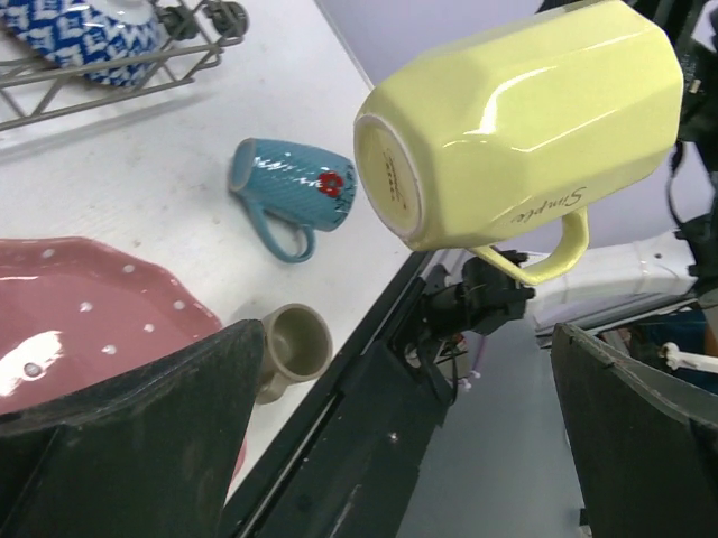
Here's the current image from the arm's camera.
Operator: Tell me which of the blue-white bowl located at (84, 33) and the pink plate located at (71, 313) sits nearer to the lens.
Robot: The pink plate, I think.
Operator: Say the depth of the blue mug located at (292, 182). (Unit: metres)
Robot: Somewhere near 0.450 metres.
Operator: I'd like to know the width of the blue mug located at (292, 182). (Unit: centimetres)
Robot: My estimate is 11.2 centimetres.
